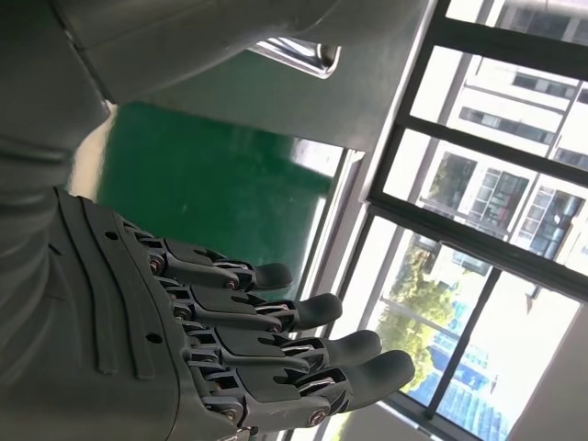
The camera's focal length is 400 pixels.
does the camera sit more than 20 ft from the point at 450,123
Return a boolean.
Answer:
False
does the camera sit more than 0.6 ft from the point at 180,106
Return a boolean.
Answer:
True
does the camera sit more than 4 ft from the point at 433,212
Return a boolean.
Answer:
True
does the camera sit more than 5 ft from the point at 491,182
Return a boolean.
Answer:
True
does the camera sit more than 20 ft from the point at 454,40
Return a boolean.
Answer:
False
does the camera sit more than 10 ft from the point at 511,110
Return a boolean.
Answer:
False
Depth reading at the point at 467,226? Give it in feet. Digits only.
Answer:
7.7
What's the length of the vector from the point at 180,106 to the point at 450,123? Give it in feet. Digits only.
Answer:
7.8
